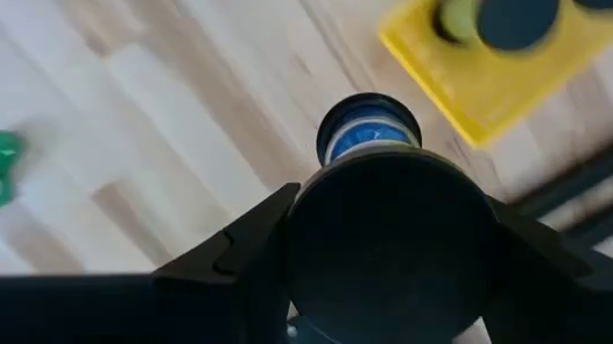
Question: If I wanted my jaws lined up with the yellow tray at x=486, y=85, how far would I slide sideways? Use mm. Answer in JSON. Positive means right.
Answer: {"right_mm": 108}

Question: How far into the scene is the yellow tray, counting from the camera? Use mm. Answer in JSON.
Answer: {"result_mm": 314}

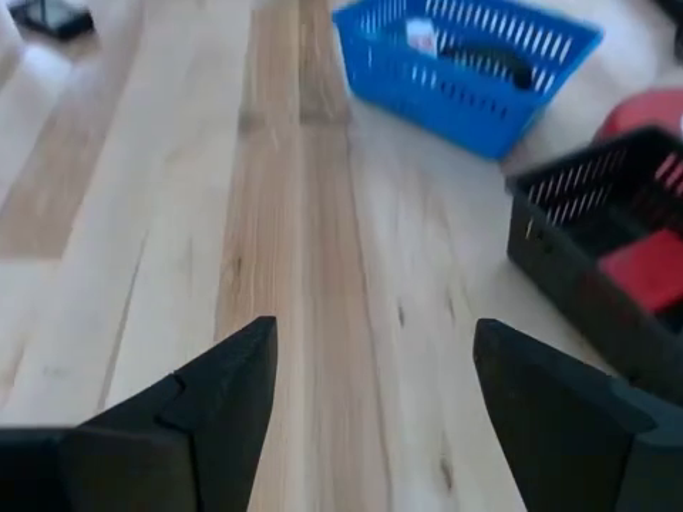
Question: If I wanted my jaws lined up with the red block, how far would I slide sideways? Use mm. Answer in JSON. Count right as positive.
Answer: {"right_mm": 157}

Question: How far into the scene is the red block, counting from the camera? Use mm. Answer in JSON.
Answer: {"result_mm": 235}

